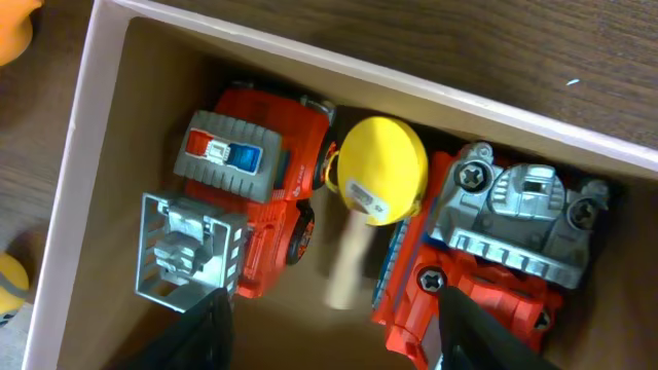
<question>Estimate the real-world distance between pixel (430, 323) and pixel (528, 272).
1: 0.041 m
2: 0.019 m</question>
<answer>1</answer>
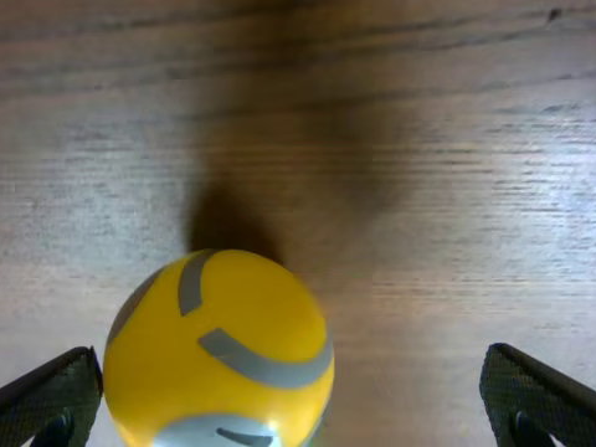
<question>Estimate the real-world distance between pixel (301, 338) and pixel (482, 71).
1: 0.015 m
2: 0.070 m
3: 0.152 m
4: 0.032 m</question>
<answer>2</answer>
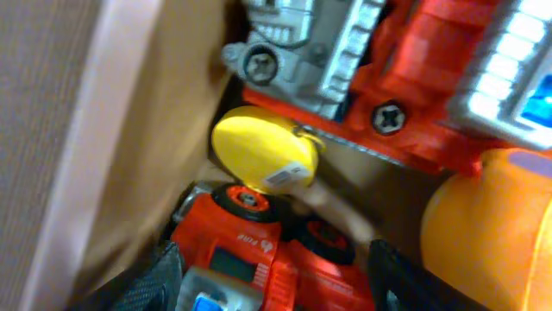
<question>Estimate the real-world distance between pixel (141, 275) and pixel (332, 101).
1: 0.038 m
2: 0.070 m</question>
<answer>2</answer>
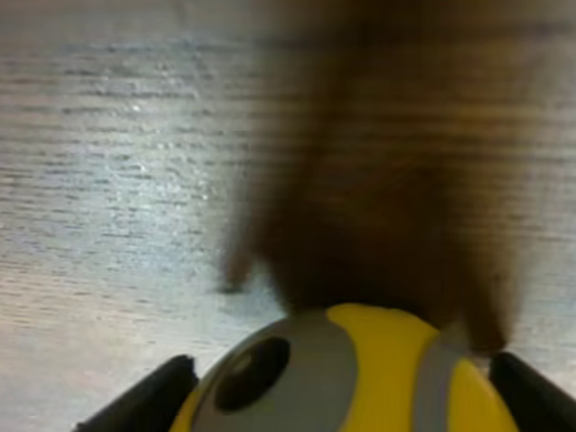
<question>Estimate the real-world distance between pixel (138, 346) and pixel (198, 155).
1: 0.031 m
2: 0.067 m</question>
<answer>2</answer>
